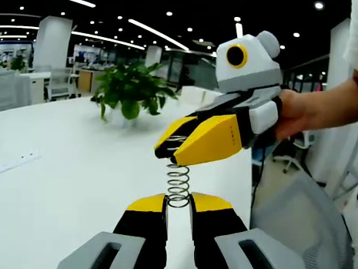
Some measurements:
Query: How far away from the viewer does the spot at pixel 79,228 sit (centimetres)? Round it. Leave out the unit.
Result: 23
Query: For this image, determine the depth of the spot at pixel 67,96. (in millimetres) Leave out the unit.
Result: 2458
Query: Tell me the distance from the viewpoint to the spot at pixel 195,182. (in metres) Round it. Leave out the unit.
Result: 0.45
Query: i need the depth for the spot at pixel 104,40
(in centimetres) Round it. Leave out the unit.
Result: 518
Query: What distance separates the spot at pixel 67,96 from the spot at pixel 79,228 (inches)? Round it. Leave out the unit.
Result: 120
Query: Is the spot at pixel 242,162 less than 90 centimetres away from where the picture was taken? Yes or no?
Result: yes
